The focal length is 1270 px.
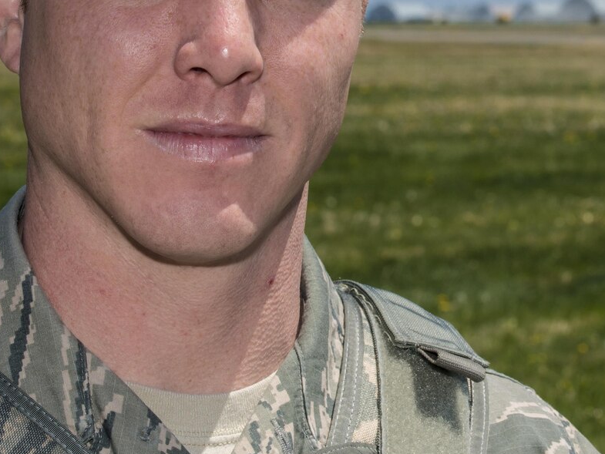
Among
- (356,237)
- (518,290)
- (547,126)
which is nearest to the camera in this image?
(518,290)

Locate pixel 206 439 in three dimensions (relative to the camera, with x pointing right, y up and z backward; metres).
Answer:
(-0.13, -0.29, -1.78)

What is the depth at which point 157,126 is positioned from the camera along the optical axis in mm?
1662

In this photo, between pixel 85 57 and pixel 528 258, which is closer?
pixel 85 57

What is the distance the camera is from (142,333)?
5.82 ft

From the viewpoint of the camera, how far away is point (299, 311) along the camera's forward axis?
1.95 m

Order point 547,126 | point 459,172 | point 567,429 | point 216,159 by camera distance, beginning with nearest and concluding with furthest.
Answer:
point 216,159 → point 567,429 → point 459,172 → point 547,126

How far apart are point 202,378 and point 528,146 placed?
18223mm

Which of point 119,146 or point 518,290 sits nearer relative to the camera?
point 119,146

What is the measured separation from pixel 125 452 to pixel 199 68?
51 cm

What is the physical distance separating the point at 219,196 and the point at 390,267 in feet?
33.0

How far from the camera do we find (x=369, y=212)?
1429 cm

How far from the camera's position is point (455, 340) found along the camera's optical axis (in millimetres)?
2019

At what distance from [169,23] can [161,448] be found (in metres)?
0.56

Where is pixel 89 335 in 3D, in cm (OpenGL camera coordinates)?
(-29, -15, -179)

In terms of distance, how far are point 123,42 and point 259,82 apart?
178mm

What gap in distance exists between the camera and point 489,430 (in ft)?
6.41

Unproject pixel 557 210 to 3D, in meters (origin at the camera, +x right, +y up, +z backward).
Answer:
(2.92, 0.19, -14.40)

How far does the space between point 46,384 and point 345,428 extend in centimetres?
42

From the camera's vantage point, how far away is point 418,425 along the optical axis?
6.21ft

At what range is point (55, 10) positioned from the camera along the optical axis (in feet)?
5.59

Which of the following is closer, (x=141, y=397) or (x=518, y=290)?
(x=141, y=397)

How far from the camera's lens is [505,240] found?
12.8m
